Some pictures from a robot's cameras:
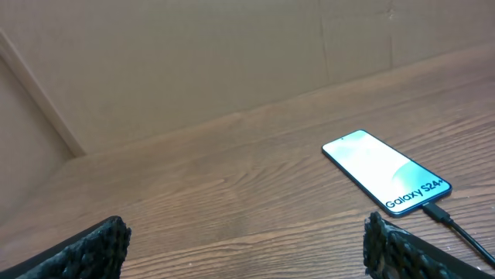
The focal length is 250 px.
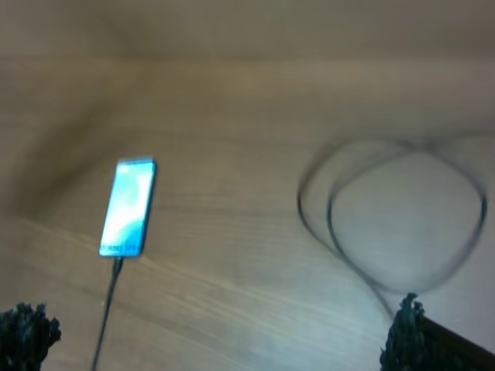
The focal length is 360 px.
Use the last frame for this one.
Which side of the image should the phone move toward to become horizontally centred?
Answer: right
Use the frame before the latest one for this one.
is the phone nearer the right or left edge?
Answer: right
